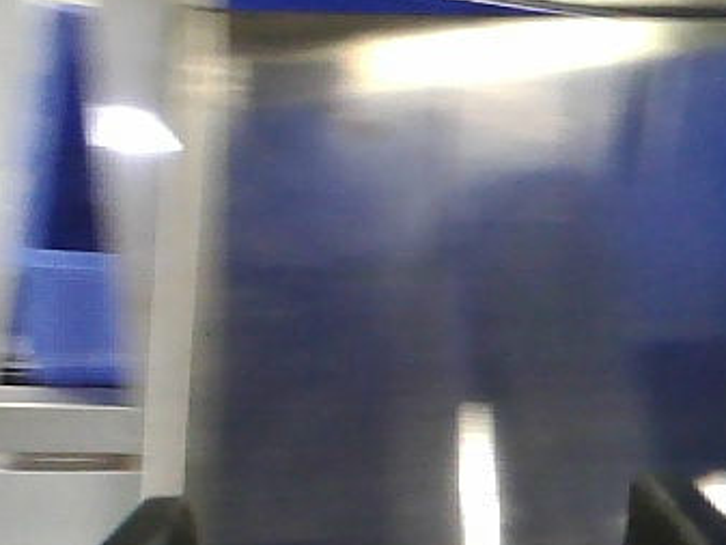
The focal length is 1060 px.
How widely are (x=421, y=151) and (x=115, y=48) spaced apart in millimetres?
184

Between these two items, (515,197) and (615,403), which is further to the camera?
(515,197)

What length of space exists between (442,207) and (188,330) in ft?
0.44

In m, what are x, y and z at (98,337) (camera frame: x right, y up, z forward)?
(-0.210, -0.052, 0.855)

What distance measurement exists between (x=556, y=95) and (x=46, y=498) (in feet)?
2.82

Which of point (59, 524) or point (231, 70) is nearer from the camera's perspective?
point (231, 70)

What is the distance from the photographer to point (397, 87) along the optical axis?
0.54m

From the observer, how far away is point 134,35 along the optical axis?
57.5 cm

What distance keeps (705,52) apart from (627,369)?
0.24 m

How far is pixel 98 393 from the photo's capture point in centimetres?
89.7

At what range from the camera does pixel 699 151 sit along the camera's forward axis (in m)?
0.53

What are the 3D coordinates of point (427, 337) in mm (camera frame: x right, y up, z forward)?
(26, -26, 426)

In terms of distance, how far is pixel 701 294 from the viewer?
1.498 ft

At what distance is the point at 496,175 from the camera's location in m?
0.50

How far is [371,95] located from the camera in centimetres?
53.5

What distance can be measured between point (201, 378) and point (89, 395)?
52.1 centimetres

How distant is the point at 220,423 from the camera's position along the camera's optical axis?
387 mm

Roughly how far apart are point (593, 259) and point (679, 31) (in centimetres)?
20.4

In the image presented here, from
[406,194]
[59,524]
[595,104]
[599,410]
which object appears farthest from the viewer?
[59,524]

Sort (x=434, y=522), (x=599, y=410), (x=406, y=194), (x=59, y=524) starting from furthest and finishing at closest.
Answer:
(x=59, y=524), (x=406, y=194), (x=599, y=410), (x=434, y=522)

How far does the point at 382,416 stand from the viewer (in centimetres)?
39.5

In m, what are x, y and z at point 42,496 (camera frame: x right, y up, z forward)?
(-0.355, -0.249, 1.196)

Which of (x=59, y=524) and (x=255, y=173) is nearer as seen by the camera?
(x=255, y=173)
